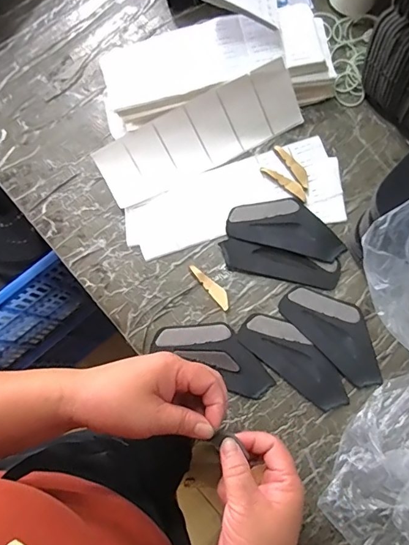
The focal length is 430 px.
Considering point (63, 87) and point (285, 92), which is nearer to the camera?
point (285, 92)

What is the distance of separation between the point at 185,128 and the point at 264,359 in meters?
0.29

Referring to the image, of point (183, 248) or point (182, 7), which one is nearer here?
point (183, 248)

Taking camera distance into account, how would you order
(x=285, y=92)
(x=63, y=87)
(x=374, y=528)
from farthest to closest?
(x=63, y=87) → (x=285, y=92) → (x=374, y=528)

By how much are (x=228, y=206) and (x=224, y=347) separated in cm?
17.2

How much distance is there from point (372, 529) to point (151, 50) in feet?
2.01

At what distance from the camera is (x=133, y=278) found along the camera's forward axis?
20.28 inches

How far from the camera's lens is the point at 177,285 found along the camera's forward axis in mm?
510

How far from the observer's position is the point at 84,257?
0.53 m

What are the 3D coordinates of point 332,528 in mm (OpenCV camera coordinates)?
(136, 271, 424)

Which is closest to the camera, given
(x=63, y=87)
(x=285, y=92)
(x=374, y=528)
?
(x=374, y=528)

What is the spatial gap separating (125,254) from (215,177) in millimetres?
145

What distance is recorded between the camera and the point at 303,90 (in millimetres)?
530

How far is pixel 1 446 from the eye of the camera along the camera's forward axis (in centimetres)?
33.4

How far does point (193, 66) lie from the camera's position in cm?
52.1

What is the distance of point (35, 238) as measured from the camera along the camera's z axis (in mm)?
759

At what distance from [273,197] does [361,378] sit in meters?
0.24

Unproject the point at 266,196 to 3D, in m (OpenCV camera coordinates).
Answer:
(0.076, -0.091, 0.519)

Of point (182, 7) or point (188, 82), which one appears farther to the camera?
point (182, 7)

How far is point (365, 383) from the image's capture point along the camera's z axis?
45.5 centimetres

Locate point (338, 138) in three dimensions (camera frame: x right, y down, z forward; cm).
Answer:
(16.9, -16.8, 53.4)

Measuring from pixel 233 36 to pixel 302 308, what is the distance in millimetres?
333

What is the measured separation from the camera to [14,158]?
0.57 metres
